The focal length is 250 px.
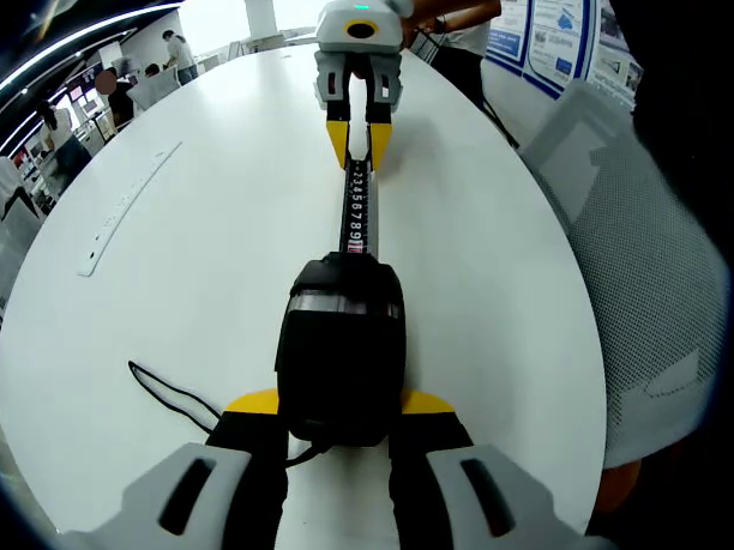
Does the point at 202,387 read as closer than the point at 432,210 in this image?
Yes

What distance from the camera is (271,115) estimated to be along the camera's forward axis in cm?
35.6

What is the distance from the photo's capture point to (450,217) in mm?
225

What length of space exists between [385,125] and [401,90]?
1.82 inches

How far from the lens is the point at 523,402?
0.455 ft

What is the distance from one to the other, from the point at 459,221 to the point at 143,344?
305 millimetres

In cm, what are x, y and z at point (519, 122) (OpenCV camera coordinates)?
(148.2, -144.0, 176.3)

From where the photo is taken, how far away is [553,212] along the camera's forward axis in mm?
247

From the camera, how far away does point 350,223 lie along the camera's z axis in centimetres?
20.2

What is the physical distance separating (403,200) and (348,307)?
7.09 inches

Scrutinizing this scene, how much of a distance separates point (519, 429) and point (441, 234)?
0.562 ft

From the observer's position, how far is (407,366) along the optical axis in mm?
154

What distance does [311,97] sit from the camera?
1.328ft

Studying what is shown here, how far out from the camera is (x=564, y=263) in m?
0.206

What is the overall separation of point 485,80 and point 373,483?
3.430 metres

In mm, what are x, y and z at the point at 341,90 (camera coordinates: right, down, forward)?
(-22, -178, 196)

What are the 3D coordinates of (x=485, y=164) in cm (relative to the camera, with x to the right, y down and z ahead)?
(15.7, -14.4, 28.5)

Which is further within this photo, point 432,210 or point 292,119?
point 292,119

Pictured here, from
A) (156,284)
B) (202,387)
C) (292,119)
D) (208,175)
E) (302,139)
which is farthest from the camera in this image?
(292,119)

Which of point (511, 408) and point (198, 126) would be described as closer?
point (511, 408)

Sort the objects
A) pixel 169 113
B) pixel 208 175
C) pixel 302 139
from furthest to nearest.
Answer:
pixel 169 113
pixel 302 139
pixel 208 175

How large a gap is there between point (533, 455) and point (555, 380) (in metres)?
0.062

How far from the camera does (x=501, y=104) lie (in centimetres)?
195.6
